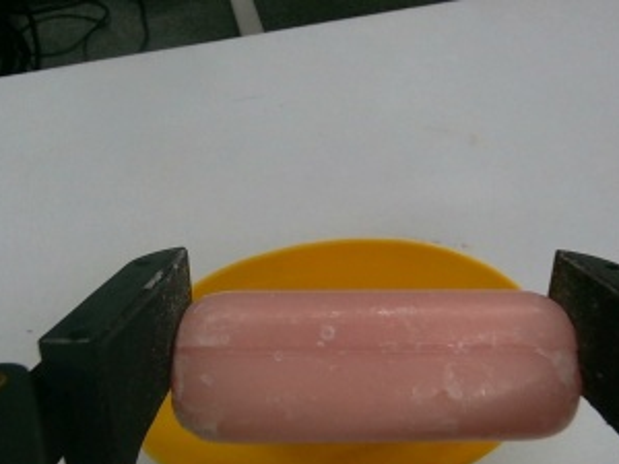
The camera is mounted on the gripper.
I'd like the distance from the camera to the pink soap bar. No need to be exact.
8 centimeters

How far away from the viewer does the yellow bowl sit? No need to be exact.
15 centimeters

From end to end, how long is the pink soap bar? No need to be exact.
7 centimeters

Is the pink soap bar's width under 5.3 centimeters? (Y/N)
Y

